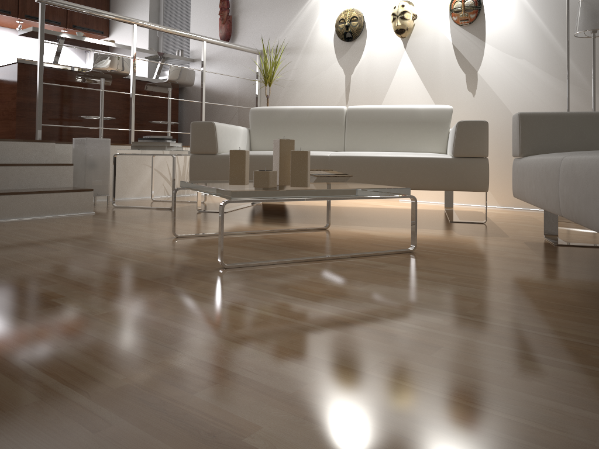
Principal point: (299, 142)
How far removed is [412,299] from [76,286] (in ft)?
2.97

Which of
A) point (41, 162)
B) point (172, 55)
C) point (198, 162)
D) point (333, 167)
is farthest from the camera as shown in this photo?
point (172, 55)

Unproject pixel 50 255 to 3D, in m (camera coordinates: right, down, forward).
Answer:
(-0.89, 0.40, 1.82)

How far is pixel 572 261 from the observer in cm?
184

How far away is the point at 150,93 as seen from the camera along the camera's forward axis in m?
5.86

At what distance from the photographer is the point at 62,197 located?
299 cm

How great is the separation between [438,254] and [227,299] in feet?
3.17

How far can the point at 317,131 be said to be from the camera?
3640mm

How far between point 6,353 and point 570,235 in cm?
242

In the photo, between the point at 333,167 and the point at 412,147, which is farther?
the point at 412,147

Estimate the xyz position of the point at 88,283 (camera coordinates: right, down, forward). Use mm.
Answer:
(-591, 395, 1432)

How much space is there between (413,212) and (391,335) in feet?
3.27

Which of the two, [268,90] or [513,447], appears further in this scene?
[268,90]

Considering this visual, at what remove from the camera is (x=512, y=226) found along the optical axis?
2.79 metres

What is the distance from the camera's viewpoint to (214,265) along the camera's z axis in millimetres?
1692

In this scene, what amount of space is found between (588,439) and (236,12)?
548 centimetres

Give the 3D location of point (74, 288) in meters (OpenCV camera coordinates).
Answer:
(-0.61, 0.39, 1.38)

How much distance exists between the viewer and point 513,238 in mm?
2359

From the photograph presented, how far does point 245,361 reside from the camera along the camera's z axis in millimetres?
904

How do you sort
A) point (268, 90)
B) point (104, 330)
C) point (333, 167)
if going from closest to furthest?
point (104, 330)
point (333, 167)
point (268, 90)

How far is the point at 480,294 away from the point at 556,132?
44.8 inches

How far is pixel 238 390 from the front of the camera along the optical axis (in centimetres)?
79

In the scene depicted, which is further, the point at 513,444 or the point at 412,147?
the point at 412,147
